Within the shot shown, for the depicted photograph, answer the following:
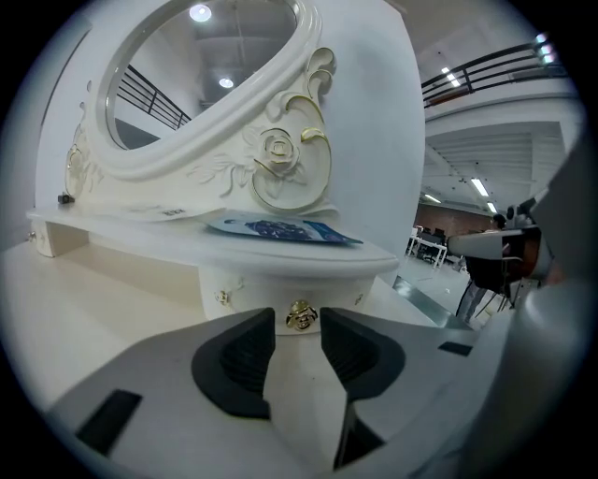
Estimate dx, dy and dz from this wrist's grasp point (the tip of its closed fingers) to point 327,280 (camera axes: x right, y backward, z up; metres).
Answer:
(0.017, -0.008, 0.016)

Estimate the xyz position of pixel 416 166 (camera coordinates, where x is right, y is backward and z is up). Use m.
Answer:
(0.320, -0.293, 0.191)

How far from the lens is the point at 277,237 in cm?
11.2

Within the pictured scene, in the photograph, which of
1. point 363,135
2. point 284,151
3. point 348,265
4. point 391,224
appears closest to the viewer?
point 348,265

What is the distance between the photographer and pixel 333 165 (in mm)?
248

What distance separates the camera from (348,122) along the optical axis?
9.08 inches

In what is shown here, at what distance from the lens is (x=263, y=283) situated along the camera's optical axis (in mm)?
95

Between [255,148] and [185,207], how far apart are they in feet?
0.428

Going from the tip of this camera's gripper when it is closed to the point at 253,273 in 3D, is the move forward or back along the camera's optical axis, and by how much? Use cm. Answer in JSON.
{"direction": "back", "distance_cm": 2.4}

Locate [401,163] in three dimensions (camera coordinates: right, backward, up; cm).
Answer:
(25.6, -28.1, 18.4)

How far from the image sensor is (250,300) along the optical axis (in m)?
0.099

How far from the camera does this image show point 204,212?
0.490 feet

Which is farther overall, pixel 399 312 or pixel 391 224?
pixel 391 224

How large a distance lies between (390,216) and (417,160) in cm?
18.8

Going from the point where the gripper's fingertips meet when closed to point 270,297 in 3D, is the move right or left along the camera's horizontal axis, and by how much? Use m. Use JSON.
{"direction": "left", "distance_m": 0.030}

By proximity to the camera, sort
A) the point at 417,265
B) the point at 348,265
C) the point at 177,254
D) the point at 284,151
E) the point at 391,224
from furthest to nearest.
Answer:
the point at 417,265, the point at 391,224, the point at 284,151, the point at 348,265, the point at 177,254

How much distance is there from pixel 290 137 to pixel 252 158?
0.200 feet

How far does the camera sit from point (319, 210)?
214 mm

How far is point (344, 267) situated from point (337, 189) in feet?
0.680

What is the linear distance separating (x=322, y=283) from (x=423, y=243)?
18.864ft

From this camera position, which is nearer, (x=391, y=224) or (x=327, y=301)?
(x=327, y=301)

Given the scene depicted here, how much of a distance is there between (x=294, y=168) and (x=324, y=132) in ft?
0.250

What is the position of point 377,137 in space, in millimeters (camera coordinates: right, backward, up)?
(178, -252, 224)

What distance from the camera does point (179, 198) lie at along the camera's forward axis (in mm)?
169

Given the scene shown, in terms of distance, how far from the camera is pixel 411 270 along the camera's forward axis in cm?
300.4

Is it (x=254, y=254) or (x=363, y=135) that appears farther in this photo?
(x=363, y=135)

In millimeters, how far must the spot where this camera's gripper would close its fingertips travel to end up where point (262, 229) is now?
73
